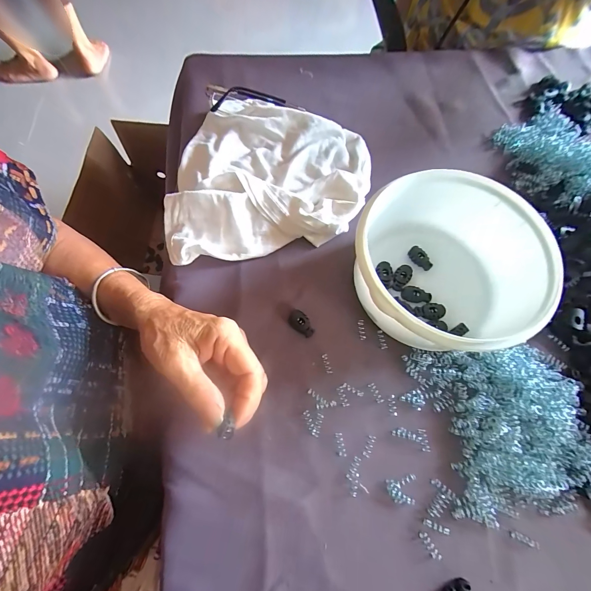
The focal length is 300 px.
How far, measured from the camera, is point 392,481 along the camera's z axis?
24.5cm

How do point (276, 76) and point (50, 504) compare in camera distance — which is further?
point (276, 76)

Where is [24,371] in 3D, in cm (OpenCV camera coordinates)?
(-18.0, 5.0, 19.7)

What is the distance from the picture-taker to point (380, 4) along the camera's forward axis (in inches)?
20.64

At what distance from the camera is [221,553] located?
0.230 metres

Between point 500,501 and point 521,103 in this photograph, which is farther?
point 521,103

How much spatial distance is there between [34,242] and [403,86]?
48.4 centimetres

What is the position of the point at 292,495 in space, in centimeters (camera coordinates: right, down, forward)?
(-0.2, 16.4, 24.3)

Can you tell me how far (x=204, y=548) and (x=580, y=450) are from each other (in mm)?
312

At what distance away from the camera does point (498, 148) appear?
373 mm

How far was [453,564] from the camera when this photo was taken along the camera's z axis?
227mm

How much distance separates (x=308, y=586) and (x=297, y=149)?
0.397m

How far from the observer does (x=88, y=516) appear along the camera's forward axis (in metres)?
0.223

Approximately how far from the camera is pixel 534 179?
34.6cm

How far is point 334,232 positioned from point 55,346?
264 mm

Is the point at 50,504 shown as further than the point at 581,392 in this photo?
No

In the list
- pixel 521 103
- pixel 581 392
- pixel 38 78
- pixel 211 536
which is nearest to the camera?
pixel 211 536

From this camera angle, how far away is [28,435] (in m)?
0.188

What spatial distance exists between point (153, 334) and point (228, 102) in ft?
1.077

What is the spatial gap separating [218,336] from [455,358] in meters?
0.216

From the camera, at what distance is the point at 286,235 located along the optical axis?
319 mm

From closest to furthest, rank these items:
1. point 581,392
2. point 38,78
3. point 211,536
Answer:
point 211,536
point 581,392
point 38,78

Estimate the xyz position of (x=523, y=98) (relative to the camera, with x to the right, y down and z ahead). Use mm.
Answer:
(311, -269, 406)
